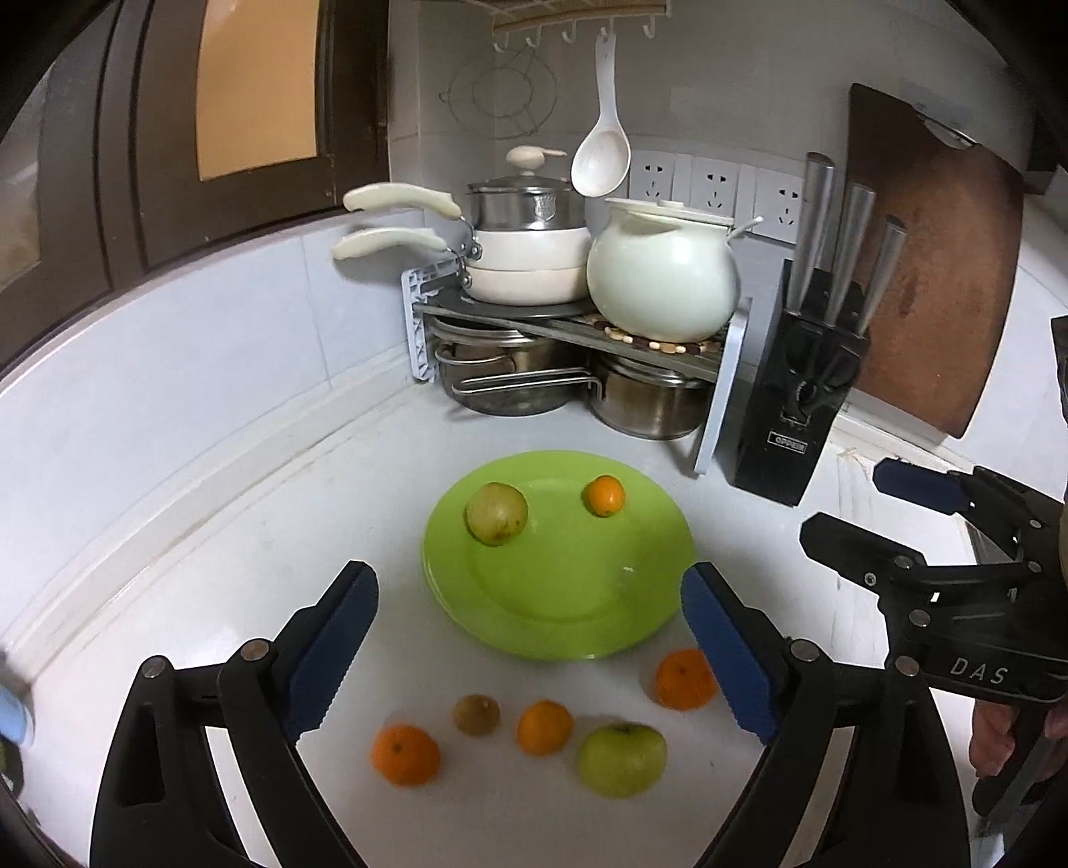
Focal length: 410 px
Direction check: does moving the yellow-green fruit near (496, 513) to the black knife block near (798, 408) mean going left or right in the image?
Options: left | right
right
The white kettle remains still. In the picture, must the green plate near (568, 601) travel down or up to get to it?
Options: up | down
up
To get the black knife block near (798, 408) over to the brown kiwi, would it have to go right or left in the image?
Options: right | left
left
Destination is the brown kiwi. Moving the white ladle there: closer to the camera or farther from the camera?
Options: farther | closer
closer
Seen from the camera, does the green apple have to move closer or farther to get over to the corner rack near (575, 328)?
Options: closer | farther
farther
For the green plate near (568, 601) to reach the white ladle, which vertical direction in the image does it need to move?
Options: down | up
up
If the green apple were picked up and set down at the black knife block near (798, 408), which way would it have moved across the image: left or right?
Options: right | left
right
